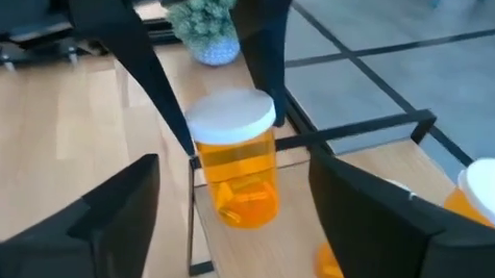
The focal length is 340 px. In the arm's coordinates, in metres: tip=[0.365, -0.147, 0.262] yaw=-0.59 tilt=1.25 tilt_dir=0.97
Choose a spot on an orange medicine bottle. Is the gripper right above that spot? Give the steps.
Orange medicine bottle: pixel (237, 171)
Where the gripper would land: below the picture
Gap right in the picture: about 0.005 m
Gap up in the picture: about 0.042 m
Picture right, in the arm's axes = (cos(yaw), sin(yaw)) = (cos(-0.59), sin(-0.59)) = (0.831, -0.556)
Picture up, in the arm's axes = (-sin(yaw), cos(yaw)) = (0.556, 0.831)
Move = gap right * picture right + gap up * picture up = 0.005 * (0.831, -0.556) + 0.042 * (0.556, 0.831) = (0.028, 0.032) m
Goal = tip + move = (0.365, -0.147) + (0.028, 0.032) = (0.393, -0.115) m
Distance to move = sqrt(0.028^2 + 0.032^2) = 0.043 m
Lined up (within 0.02 m)? 0.043 >= 0.02, so no
